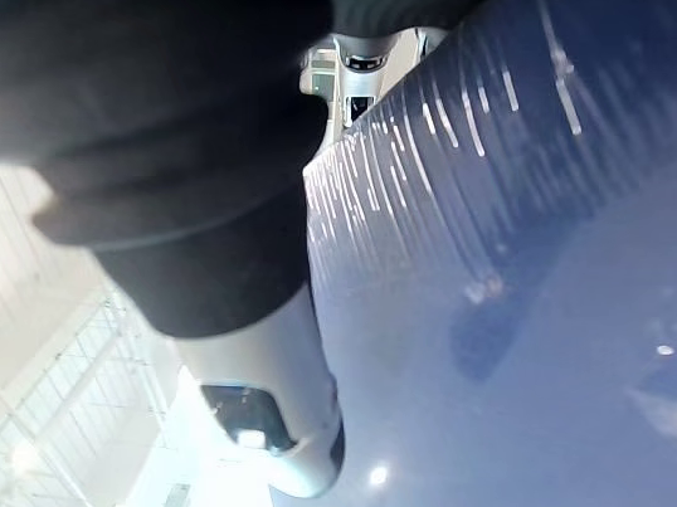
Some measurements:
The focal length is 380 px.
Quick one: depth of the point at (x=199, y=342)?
roughly 6.7 cm
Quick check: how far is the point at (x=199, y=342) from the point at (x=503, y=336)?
roughly 7.6 cm
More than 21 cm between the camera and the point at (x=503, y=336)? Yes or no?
no
